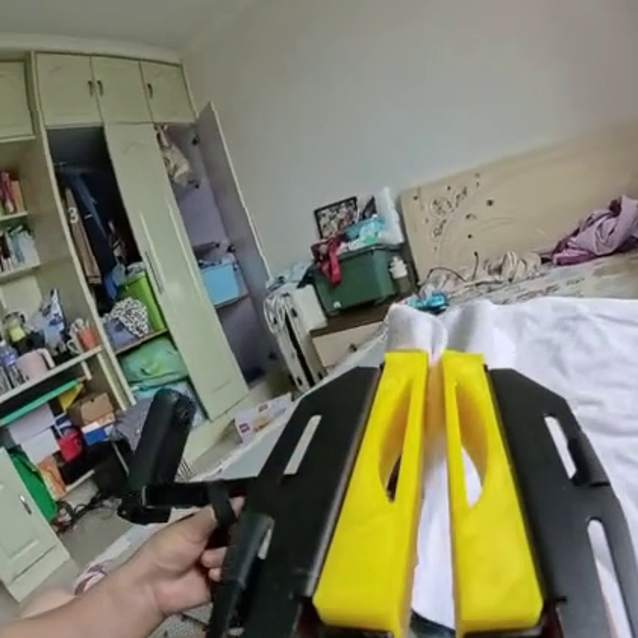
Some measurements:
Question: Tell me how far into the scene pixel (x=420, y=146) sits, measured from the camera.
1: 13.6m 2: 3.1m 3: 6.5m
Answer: 2: 3.1m

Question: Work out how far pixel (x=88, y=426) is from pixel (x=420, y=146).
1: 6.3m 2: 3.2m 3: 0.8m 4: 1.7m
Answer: 2: 3.2m

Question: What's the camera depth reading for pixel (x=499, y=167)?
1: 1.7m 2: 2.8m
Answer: 2: 2.8m

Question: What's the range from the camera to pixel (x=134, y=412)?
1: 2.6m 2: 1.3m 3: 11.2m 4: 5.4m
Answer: 1: 2.6m

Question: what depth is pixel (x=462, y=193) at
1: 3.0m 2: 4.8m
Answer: 1: 3.0m

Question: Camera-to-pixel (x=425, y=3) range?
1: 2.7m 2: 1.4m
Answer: 1: 2.7m

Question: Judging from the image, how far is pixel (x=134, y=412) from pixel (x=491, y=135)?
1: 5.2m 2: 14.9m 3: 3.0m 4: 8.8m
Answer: 3: 3.0m

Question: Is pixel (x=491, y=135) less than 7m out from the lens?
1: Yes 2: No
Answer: 1: Yes

